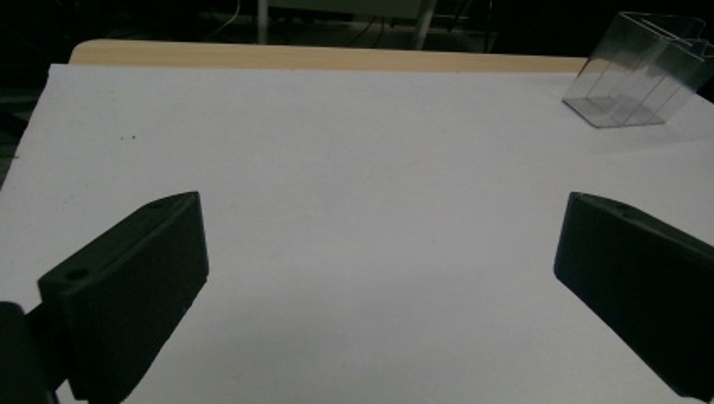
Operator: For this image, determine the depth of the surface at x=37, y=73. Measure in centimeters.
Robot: It's about 113.7 centimeters away.
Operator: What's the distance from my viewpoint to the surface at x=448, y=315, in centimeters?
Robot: Depth: 21.0 centimeters.
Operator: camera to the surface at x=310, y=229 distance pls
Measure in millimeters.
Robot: It's 232 millimeters away.
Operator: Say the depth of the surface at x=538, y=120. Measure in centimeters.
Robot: Close to 38.6 centimeters.
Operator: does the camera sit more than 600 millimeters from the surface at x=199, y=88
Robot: No.
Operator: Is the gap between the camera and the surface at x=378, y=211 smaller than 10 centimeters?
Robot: No.
